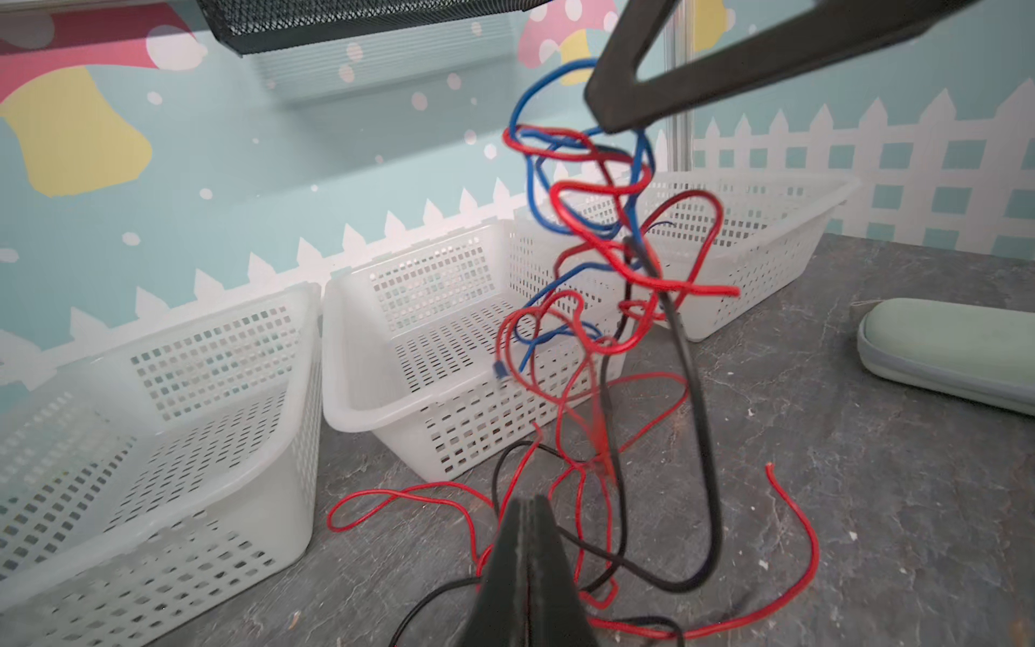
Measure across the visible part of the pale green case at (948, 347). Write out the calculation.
True size ~ 6.6 cm
Opposite edges: (943, 392), (954, 303)
Apparent size = sqrt((954 - 943)**2 + (392 - 303)**2) = 90 px
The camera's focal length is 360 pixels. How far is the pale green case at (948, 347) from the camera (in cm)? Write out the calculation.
Distance = focal length * true size / apparent size = 360 * 6.6 / 90 = 26.4 cm
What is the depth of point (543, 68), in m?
0.577
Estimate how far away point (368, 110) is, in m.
0.486
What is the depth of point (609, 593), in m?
0.201
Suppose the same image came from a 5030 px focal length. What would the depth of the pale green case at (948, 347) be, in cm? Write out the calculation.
Distance = focal length * true size / apparent size = 5030 * 6.6 / 90 = 368.9 cm
